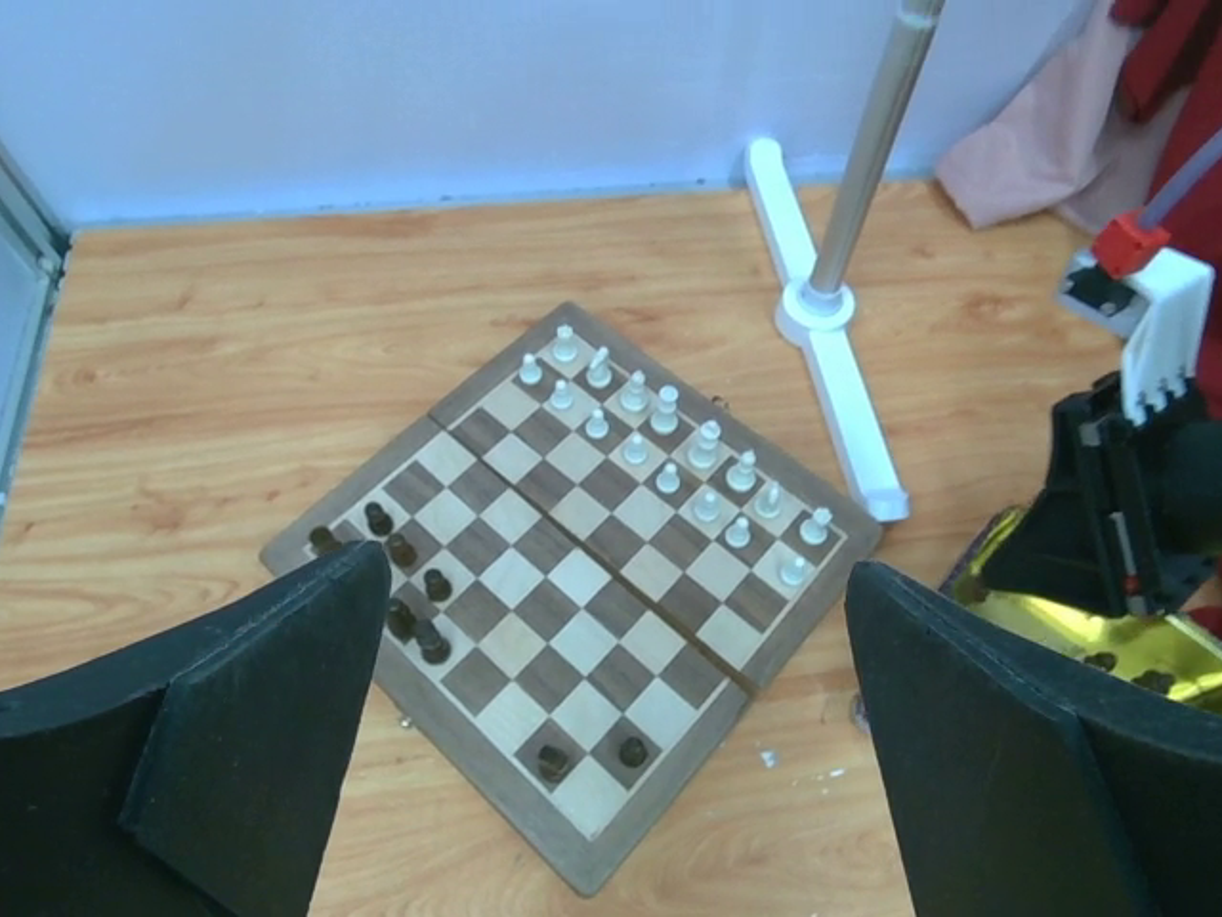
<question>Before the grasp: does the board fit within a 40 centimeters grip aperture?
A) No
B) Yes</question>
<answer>B)</answer>
